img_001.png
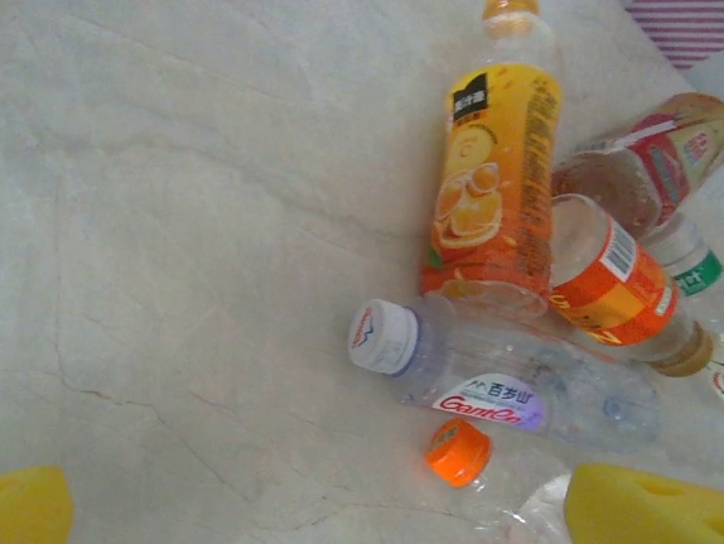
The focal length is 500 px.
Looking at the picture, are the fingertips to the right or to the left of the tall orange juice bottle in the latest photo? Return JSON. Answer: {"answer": "left"}
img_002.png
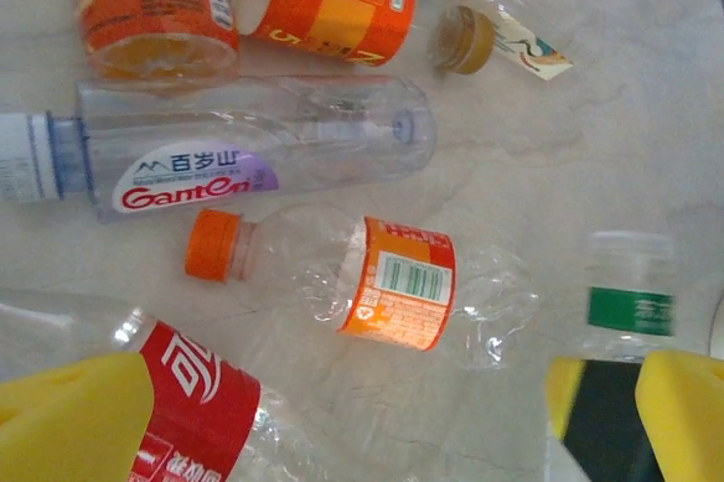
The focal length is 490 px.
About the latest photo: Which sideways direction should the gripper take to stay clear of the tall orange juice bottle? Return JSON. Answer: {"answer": "right"}
